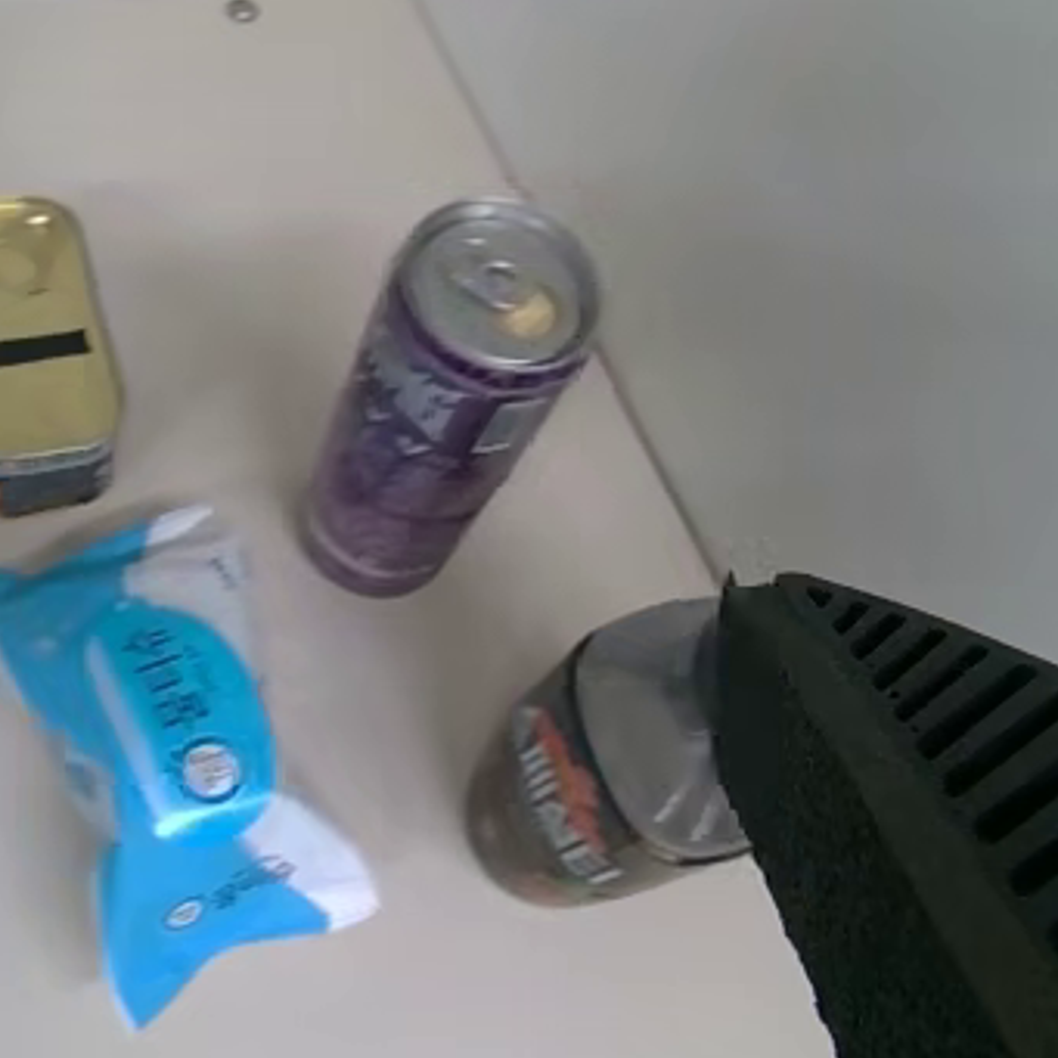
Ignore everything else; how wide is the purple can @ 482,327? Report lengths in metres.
0.053 m or so.
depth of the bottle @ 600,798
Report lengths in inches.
It's roughly 12.2 in from the lens.
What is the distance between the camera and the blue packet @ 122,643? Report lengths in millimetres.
351 mm, roughly.
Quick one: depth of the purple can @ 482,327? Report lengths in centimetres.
Its depth is about 30.9 cm.
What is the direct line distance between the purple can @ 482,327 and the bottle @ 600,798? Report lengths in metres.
My estimate is 0.124 m.
